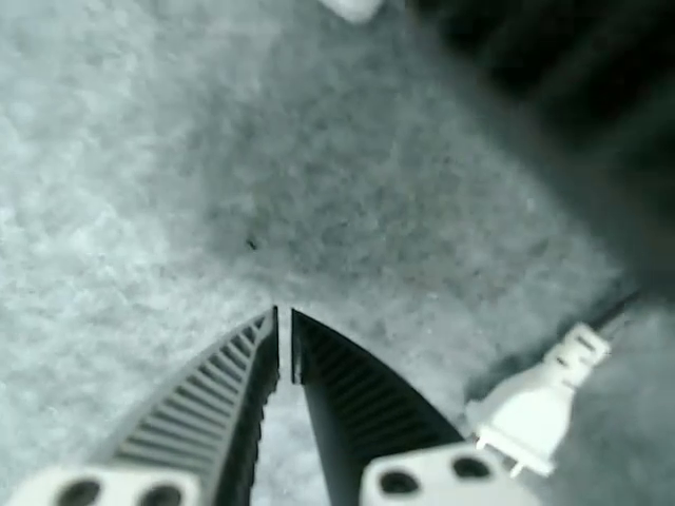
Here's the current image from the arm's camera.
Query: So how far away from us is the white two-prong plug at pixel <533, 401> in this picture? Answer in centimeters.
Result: The camera is 12.2 cm from the white two-prong plug at pixel <533, 401>.
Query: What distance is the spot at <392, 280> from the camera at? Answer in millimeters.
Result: It's about 128 mm away.
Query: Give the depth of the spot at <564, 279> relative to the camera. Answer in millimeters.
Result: Around 121 mm.
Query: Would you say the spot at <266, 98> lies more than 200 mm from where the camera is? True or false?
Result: False.
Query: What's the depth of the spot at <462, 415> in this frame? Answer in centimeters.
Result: Roughly 13.6 cm.
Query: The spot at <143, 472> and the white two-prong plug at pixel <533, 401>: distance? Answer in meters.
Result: About 0.095 m.
